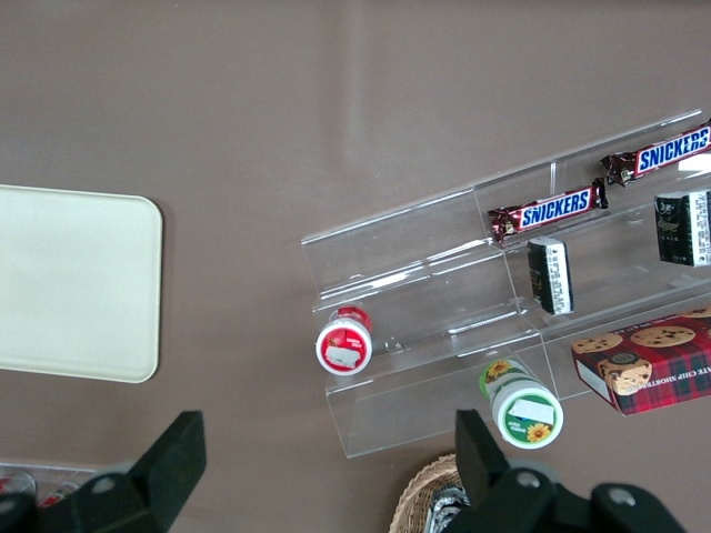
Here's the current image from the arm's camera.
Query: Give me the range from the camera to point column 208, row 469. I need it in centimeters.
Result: 63.6
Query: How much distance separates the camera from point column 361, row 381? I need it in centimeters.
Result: 53.5
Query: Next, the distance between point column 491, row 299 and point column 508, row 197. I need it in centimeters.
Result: 13.5
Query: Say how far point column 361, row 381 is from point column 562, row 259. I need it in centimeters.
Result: 26.6
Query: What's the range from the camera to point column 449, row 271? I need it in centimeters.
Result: 57.4
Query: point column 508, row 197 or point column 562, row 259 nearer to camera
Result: point column 562, row 259
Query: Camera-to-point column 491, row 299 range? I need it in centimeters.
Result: 58.5
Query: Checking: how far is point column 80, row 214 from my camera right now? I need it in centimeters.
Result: 60.4
